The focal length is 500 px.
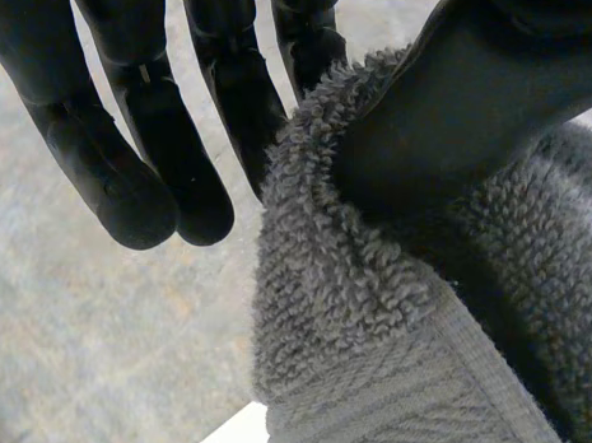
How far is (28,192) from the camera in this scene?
1.796 ft

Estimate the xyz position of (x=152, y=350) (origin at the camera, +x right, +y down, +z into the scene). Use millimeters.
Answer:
(-169, 152, 574)

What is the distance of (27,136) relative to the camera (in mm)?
548

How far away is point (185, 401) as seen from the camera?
58.2cm

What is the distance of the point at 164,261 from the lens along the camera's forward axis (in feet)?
1.90

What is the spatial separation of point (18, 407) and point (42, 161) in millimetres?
280

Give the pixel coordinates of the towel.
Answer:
(436,423)

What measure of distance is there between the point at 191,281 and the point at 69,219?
154 mm

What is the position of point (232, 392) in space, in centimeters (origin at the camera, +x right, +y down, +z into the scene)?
(-7.7, 20.8, 59.3)

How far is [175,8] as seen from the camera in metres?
0.58

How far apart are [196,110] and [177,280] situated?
0.20 m

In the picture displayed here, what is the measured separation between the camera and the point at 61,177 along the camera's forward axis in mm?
556

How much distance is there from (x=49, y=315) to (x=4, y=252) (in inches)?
3.31

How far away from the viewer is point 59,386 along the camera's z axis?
21.73 inches

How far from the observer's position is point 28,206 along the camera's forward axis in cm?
54.7
